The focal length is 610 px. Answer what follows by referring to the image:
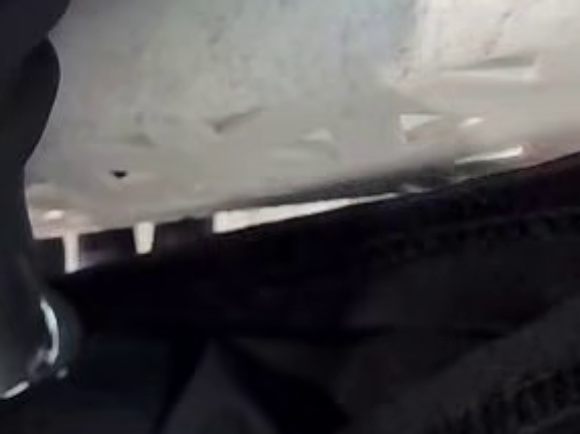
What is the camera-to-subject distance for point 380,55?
0.246 ft

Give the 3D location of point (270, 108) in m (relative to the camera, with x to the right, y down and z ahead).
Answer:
(-0.003, -0.014, 0.082)

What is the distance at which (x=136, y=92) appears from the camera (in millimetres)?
80

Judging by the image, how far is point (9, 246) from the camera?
0.07 m

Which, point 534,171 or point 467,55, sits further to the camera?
point 534,171

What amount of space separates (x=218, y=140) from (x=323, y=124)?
16 millimetres

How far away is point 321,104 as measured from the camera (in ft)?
0.27

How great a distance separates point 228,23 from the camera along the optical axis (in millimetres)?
72

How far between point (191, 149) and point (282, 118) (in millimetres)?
16

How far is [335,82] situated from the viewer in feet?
0.26

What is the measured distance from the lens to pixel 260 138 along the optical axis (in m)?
0.09

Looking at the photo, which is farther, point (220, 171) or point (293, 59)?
point (220, 171)

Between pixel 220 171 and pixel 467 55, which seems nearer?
pixel 467 55

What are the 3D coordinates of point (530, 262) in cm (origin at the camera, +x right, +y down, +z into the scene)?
(3.6, 0.7, 10.3)

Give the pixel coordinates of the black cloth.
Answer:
[457, 402]

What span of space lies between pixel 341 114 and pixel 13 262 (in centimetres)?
4.7

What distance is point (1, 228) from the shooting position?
0.07m

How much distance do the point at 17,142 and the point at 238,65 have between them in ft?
0.09
